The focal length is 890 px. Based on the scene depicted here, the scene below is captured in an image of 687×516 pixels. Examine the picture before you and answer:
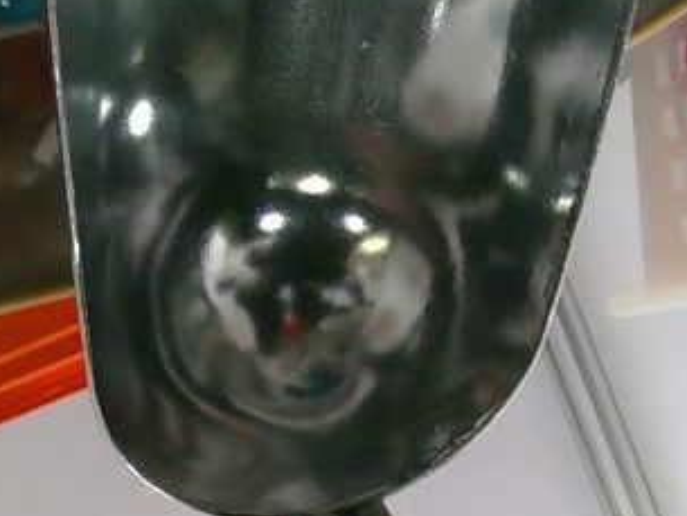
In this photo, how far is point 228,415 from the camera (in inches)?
4.26

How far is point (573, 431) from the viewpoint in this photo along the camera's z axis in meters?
0.70

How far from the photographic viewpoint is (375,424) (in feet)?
0.37

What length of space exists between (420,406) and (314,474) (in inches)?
0.65

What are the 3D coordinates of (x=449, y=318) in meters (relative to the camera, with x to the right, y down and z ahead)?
(0.014, 0.008, 0.114)

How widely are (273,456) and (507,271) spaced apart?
0.04 metres

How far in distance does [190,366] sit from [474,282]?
3.7 cm

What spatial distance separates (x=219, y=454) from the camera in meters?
0.11

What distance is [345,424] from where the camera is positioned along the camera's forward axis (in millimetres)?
112

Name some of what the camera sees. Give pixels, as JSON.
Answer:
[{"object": "scoop", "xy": [323, 167]}]

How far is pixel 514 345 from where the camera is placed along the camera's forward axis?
116 millimetres

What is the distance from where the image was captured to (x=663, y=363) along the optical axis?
62.4 cm

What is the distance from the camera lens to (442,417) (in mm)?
116

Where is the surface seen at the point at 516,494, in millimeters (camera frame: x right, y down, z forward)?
(135, 184, 670)
